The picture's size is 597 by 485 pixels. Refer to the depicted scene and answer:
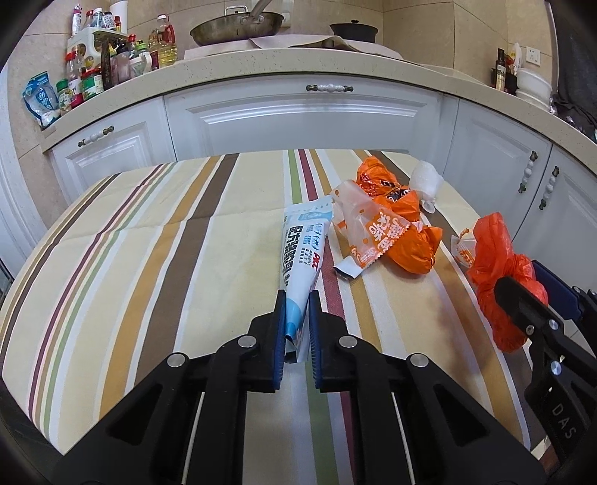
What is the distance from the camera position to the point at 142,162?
45.3cm

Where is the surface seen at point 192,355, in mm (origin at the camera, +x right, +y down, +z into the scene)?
(-76, 81, 136)

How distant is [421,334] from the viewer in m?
0.144

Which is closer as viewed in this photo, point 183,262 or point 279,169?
point 183,262

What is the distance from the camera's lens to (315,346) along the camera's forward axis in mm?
79

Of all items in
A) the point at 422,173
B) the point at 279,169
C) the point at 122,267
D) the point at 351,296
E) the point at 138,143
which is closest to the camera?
the point at 351,296

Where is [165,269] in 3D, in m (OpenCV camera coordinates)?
(-0.131, 0.028, 0.197)

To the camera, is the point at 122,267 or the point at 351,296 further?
the point at 122,267

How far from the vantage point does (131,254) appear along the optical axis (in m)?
0.213

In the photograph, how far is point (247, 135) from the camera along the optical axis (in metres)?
0.508

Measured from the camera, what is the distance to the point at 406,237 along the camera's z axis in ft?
0.568

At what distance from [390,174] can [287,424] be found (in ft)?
0.832

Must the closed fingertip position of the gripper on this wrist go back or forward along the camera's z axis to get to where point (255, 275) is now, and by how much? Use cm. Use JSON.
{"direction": "forward", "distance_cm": 6.3}

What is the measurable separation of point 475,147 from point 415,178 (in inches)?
19.16

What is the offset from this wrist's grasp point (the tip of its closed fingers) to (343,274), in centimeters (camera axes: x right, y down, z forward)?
(3.7, -0.7, 6.0)

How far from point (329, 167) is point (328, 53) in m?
0.314

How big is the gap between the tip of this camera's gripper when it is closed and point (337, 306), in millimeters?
50

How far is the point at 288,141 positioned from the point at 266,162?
20.2cm

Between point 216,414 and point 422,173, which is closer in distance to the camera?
point 216,414

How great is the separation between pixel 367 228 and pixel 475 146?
628 mm

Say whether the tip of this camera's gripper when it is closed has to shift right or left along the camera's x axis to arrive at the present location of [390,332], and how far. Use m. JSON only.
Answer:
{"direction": "right", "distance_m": 0.066}

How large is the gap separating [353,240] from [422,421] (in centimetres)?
15.1

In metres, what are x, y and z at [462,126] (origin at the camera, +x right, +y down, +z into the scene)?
(0.507, -0.358, 0.518)

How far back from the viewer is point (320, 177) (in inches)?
13.04

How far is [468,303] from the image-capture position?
0.159 meters

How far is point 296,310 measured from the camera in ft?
0.355

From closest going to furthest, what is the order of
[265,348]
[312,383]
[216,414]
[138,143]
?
1. [216,414]
2. [265,348]
3. [312,383]
4. [138,143]
